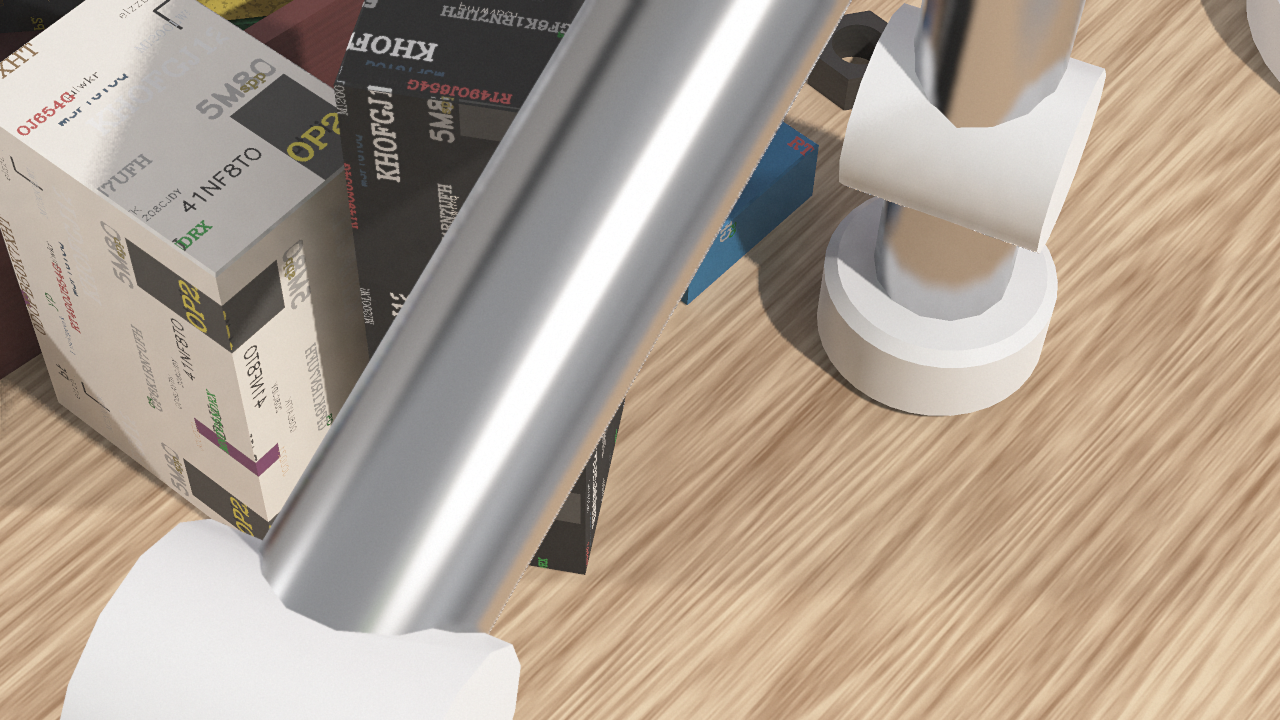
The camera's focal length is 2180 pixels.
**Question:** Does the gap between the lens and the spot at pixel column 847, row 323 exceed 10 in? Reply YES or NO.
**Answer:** YES

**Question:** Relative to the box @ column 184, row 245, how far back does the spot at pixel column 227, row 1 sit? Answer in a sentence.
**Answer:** Seen from the camera, the spot at pixel column 227, row 1 lies further off than the box @ column 184, row 245 by about 9.2 in.

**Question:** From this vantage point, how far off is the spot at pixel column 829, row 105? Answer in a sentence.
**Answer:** Measured from the camera, the spot at pixel column 829, row 105 is 31.9 in away.

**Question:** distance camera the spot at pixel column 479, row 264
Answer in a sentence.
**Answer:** The picture puts the spot at pixel column 479, row 264 at a depth of 15.7 in.

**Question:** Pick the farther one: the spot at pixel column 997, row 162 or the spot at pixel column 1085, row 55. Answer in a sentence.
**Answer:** Of the spot at pixel column 997, row 162 and the spot at pixel column 1085, row 55, the one with the larger depth is the spot at pixel column 1085, row 55.

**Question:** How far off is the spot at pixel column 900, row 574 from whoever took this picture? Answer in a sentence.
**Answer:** The spot at pixel column 900, row 574 appears at a camera distance of 27.3 in.

